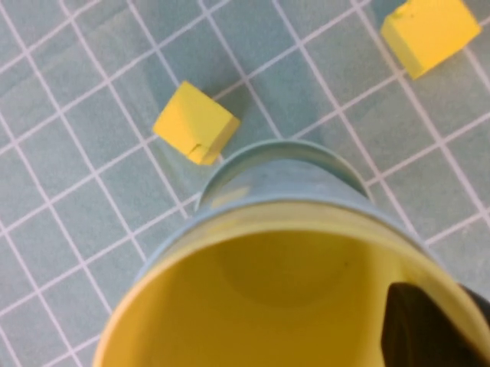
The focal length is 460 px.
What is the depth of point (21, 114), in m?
0.315
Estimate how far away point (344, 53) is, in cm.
28.2
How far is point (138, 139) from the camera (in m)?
0.303
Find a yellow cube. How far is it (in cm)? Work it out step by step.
Position in the image: (193, 122)
Edges: (167, 104), (224, 146)
Span in pixels = sqrt((224 - 167)**2 + (146 - 104)**2) = 71 px
Actual span ~ 4.4 cm
Depth = focal length * actual span / span in pixels = 460 * 4.4 / 71 = 28.5 cm
